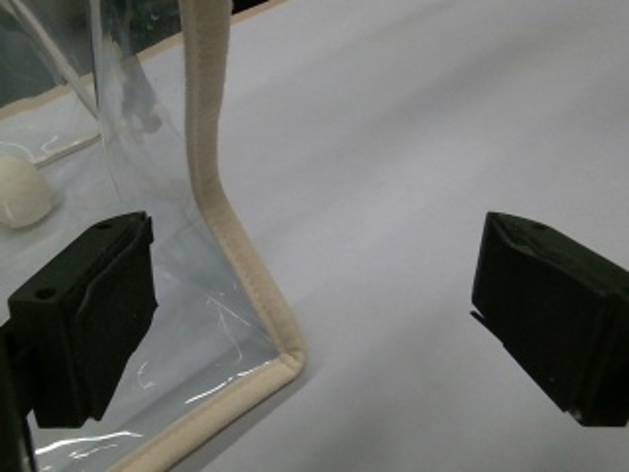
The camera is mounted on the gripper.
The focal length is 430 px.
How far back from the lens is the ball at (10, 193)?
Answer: about 9.0 inches
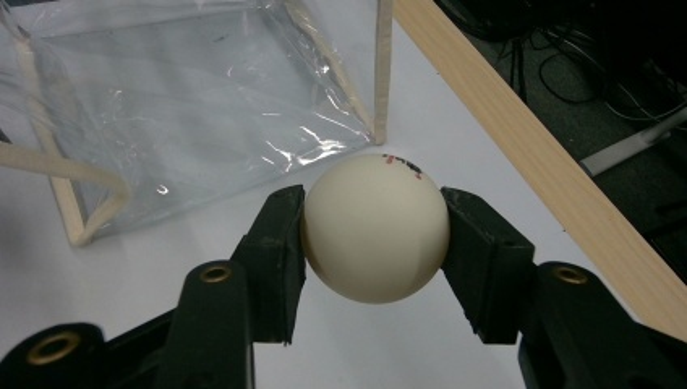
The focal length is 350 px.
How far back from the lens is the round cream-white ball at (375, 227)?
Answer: about 3.1 inches
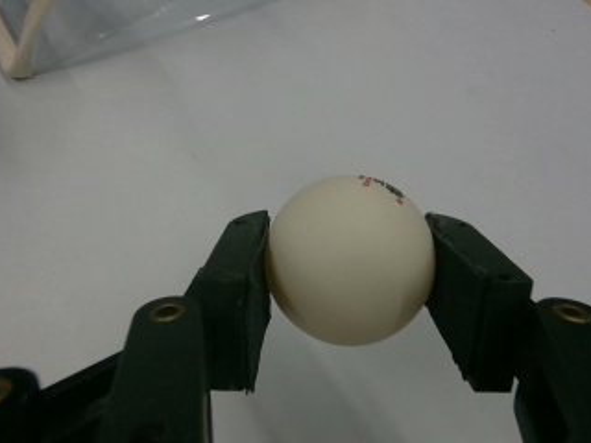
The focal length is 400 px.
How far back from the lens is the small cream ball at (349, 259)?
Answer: about 2.9 inches
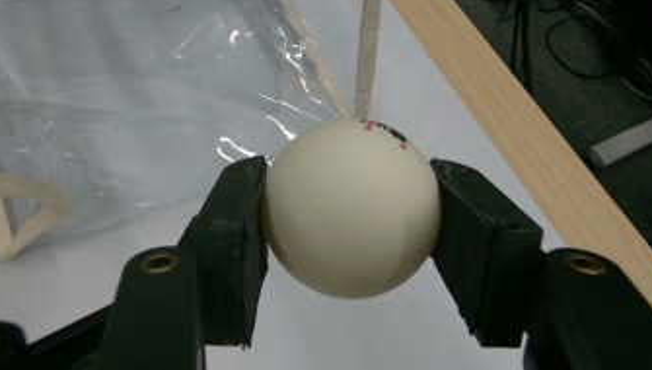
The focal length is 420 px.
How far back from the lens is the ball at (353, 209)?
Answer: about 3.1 inches
